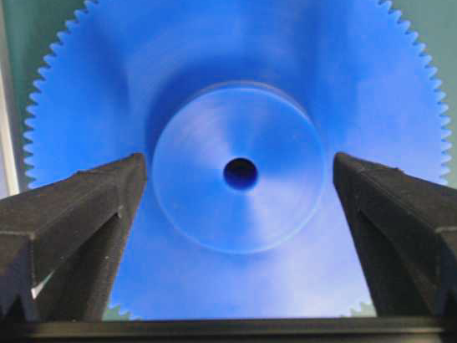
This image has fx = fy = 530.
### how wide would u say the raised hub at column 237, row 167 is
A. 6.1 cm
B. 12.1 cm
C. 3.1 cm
A

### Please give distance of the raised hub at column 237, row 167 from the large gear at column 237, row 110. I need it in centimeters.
2.5 cm

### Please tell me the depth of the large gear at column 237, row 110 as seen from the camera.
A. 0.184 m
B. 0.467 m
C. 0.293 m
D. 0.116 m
A

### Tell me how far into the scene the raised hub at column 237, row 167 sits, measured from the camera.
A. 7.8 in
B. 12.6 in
A

